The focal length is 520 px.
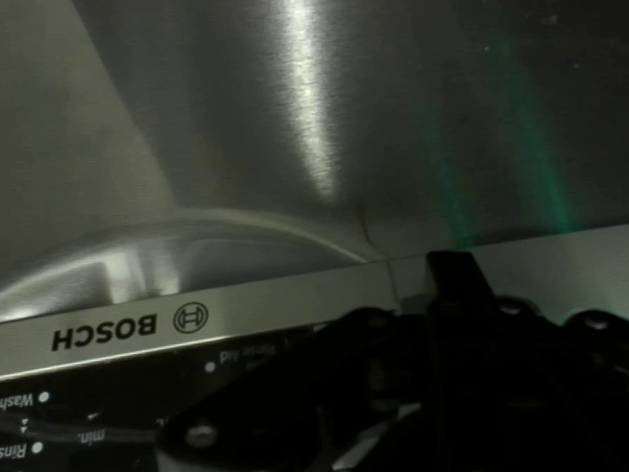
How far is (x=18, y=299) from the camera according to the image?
205 mm

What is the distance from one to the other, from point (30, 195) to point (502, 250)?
207 mm

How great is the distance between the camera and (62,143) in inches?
10.53

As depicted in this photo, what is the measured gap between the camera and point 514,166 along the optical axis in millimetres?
224

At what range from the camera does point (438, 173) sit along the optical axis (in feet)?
0.743

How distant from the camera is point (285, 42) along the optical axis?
0.304 m

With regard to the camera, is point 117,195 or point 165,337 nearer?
point 165,337

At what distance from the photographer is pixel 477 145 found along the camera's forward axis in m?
0.235

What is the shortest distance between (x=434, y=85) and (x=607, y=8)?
12.6 cm

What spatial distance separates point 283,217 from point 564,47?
18.5 cm

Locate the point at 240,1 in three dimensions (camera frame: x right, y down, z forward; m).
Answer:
(-0.048, -0.153, 0.341)

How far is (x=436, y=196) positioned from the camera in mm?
219

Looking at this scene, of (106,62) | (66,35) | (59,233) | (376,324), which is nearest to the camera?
(376,324)

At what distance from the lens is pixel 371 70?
27.9 cm

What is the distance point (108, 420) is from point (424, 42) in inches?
9.56

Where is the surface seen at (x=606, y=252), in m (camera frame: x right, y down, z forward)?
(0.105, 0.006, 0.181)

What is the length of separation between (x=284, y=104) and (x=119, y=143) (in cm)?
8.3

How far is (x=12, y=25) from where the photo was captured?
348 millimetres

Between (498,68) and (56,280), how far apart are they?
23.1 centimetres

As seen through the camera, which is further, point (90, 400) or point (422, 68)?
point (422, 68)

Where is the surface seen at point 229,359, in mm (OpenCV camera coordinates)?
(-27, 40, 170)

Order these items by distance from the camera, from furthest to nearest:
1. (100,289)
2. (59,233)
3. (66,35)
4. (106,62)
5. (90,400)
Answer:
(66,35) → (106,62) → (59,233) → (100,289) → (90,400)

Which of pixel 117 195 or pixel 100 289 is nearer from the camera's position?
pixel 100 289
